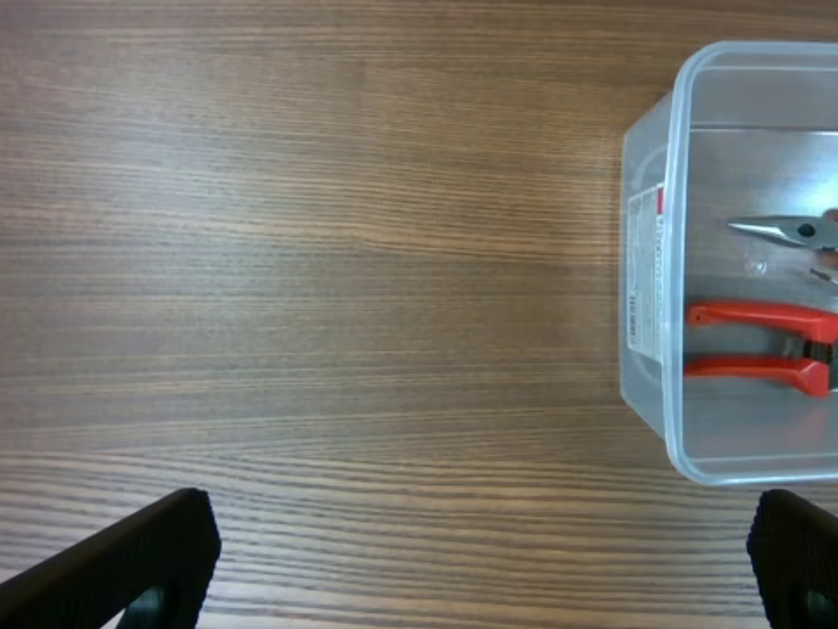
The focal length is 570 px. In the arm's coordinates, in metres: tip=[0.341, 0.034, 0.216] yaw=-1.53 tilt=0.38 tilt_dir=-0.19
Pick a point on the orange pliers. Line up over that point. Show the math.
Orange pliers: pixel (826, 235)
Spot straight below the gripper: (451, 340)
Error right in the picture ≈ 0.221 m
Error up in the picture ≈ 0.062 m
Picture right, in the arm's axes = (cos(yaw), sin(yaw)) = (cos(-1.53), sin(-1.53)) = (0.041, -0.999)
Picture up, in the arm's axes = (-sin(yaw), cos(yaw)) = (0.999, 0.041)
Move = error right × picture right + error up × picture up = 0.221 × (0.041, -0.999) + 0.062 × (0.999, 0.041) = (0.071, -0.218) m
Goal = tip + move = (0.341, 0.034) + (0.071, -0.218) = (0.412, -0.184) m
Distance to move = √(0.071² + (-0.218)²) = 0.229 m
Lined up before moving (within 0.02 m)? 0.229 ≥ 0.02, so no
